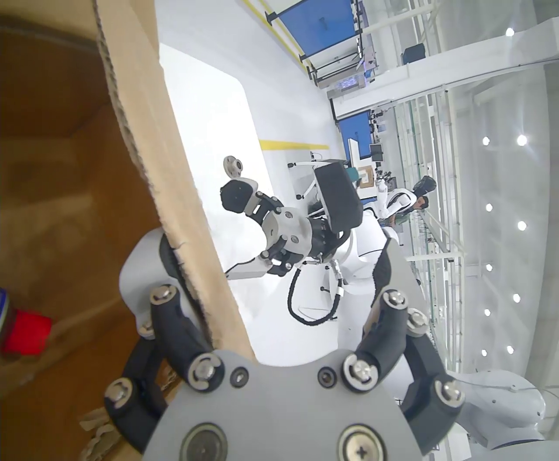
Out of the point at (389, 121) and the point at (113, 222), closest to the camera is the point at (113, 222).
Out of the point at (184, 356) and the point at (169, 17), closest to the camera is the point at (184, 356).
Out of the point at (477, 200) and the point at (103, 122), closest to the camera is the point at (103, 122).
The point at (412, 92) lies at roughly 486.2 centimetres from the camera.
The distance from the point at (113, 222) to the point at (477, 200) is 760.5 centimetres.
